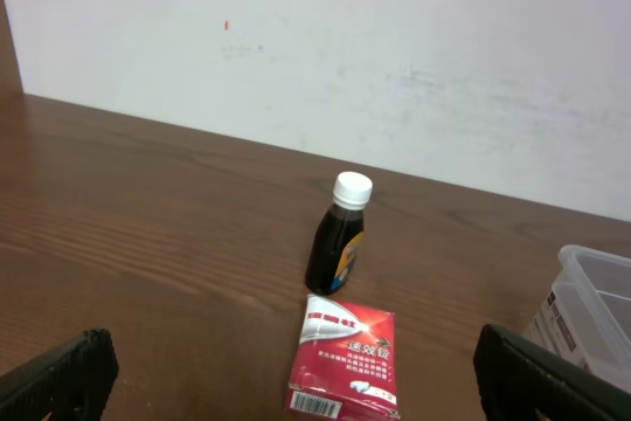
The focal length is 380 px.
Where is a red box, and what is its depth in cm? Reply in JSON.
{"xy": [342, 381], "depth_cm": 23.7}
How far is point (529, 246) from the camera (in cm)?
47.9
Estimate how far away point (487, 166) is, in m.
0.568
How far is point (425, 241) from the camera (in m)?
0.452
